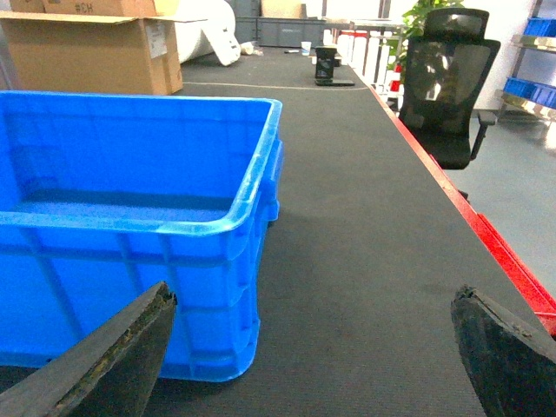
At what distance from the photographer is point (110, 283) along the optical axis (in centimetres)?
24.3

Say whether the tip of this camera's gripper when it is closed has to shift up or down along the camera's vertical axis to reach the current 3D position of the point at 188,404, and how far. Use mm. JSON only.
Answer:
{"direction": "down", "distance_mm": 136}

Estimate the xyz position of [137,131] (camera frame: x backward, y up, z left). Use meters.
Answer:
(-0.514, 0.125, 0.219)

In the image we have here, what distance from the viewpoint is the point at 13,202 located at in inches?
21.10

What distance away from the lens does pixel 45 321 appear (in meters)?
0.27

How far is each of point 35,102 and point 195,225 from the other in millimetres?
451

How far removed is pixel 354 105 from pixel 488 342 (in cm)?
115.2

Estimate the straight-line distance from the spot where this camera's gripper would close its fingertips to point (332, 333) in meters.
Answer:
0.28

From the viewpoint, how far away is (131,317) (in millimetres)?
81

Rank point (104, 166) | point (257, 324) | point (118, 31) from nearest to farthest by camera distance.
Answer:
point (257, 324)
point (104, 166)
point (118, 31)

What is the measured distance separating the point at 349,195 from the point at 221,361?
417 millimetres

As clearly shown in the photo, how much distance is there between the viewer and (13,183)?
1.754 ft

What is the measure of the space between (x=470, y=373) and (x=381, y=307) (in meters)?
0.31

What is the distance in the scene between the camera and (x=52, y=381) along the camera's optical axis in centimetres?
6.5

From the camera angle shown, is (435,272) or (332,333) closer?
(332,333)

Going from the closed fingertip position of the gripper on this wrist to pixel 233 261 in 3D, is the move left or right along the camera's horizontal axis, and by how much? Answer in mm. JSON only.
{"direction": "left", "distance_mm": 45}

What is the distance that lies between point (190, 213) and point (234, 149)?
119 mm

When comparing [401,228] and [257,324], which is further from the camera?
[401,228]

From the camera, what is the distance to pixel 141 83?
106.7 centimetres

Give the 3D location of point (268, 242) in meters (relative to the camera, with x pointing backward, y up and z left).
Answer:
(-0.492, -0.038, 0.023)

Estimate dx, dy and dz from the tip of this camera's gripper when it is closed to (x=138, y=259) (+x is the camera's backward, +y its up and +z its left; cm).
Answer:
(-12.8, -0.6, 10.6)

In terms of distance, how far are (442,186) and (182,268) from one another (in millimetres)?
582

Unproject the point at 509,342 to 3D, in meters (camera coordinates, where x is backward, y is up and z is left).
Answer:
(-0.078, -0.029, -0.051)

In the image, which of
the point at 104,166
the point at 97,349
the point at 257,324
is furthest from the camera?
the point at 104,166

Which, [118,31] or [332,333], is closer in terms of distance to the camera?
[332,333]

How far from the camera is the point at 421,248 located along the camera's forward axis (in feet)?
1.62

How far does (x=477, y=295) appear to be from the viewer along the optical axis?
0.304 ft
